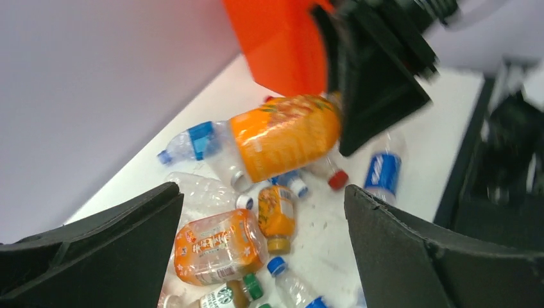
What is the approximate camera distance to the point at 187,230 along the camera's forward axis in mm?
492

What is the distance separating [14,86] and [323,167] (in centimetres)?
60.5

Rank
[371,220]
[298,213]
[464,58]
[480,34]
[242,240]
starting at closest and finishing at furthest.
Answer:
[371,220] → [242,240] → [298,213] → [480,34] → [464,58]

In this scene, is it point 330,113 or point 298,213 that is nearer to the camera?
point 330,113

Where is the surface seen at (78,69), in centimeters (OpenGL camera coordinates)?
(-41.3, 18.9, -59.0)

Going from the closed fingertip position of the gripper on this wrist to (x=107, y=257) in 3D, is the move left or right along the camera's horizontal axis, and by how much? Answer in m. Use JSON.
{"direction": "left", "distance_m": 0.044}

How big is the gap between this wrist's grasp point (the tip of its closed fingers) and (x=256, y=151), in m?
0.07

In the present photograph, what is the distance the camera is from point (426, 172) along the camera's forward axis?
1.723 feet

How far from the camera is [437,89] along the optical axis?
0.65 metres

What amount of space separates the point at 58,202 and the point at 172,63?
0.45m

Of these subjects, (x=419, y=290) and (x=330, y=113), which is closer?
(x=419, y=290)

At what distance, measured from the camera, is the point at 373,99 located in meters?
0.21

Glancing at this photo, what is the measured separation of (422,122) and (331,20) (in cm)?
46.5

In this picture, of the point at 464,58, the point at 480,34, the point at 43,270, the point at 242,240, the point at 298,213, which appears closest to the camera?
the point at 43,270

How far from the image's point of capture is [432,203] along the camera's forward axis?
1.594 ft

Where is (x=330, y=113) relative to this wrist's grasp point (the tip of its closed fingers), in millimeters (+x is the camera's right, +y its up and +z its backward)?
(54, 53, -80)

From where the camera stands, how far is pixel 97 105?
0.64 metres

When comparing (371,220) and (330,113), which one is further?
(330,113)

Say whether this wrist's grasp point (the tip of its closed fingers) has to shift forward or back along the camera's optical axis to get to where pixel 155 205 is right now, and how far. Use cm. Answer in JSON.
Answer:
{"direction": "back", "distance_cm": 3.3}

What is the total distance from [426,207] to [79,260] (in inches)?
20.79

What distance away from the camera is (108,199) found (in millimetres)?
668

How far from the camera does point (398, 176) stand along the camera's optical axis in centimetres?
48.5

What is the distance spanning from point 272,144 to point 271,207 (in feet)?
0.95

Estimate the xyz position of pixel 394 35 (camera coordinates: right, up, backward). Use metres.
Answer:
(0.086, 0.085, -0.191)

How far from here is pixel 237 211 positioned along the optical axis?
1.589ft

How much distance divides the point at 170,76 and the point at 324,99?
655 mm

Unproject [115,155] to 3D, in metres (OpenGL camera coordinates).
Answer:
(-0.404, 0.005, -0.720)
